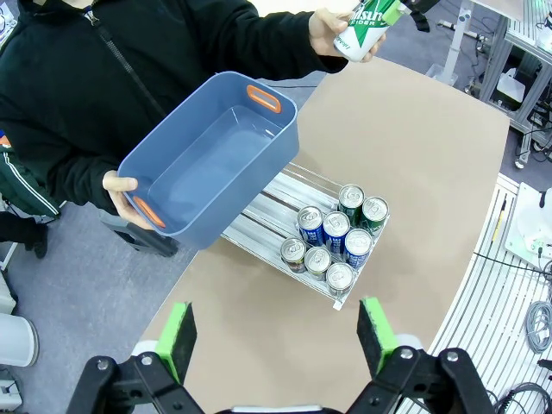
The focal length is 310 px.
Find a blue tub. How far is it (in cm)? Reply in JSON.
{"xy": [205, 161], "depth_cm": 56.4}
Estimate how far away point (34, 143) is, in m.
0.495
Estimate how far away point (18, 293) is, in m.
1.841
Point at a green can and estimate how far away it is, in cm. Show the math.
Location: (374, 207)
Opposite edges: (361, 214), (387, 217)
Apparent size = sqrt((387 - 361)^2 + (217 - 214)^2) = 26 px
Actual size: about 5.1 cm
Distance from the camera = focal length * actual size / apparent size = 310 * 5.1 / 26 = 60.8 cm
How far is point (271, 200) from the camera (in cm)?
78.1
